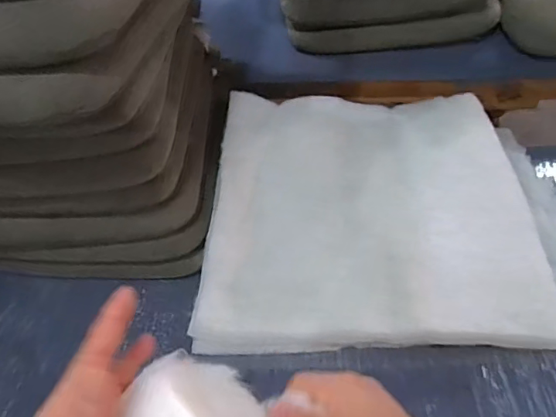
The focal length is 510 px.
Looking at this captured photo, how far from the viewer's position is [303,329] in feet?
2.595

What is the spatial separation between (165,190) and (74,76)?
295 millimetres

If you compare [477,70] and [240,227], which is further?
[477,70]

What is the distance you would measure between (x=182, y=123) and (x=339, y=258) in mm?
342

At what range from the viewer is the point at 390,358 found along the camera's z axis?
83.5 centimetres

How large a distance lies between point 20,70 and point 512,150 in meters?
0.879

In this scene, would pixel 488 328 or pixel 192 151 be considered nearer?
pixel 488 328

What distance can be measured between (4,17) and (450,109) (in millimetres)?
813

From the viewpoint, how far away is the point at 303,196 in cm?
87.7

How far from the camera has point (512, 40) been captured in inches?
40.24

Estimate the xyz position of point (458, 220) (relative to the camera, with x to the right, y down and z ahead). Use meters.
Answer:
(0.305, 0.020, 0.850)

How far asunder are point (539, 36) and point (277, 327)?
772 millimetres

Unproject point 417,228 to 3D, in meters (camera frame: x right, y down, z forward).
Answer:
(0.234, 0.034, 0.846)

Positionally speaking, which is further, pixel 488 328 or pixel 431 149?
pixel 431 149

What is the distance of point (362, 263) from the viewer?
810 mm

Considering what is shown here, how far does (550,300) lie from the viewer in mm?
746

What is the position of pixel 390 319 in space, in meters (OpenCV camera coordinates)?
(0.169, 0.165, 0.759)

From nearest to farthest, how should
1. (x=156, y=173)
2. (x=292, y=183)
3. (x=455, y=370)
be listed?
(x=156, y=173)
(x=455, y=370)
(x=292, y=183)

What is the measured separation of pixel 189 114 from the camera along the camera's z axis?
87.3 cm

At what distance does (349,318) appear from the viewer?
30.61 inches

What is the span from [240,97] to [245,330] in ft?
1.531

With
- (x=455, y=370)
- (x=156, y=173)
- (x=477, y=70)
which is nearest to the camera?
(x=156, y=173)

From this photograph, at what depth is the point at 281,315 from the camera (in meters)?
0.802
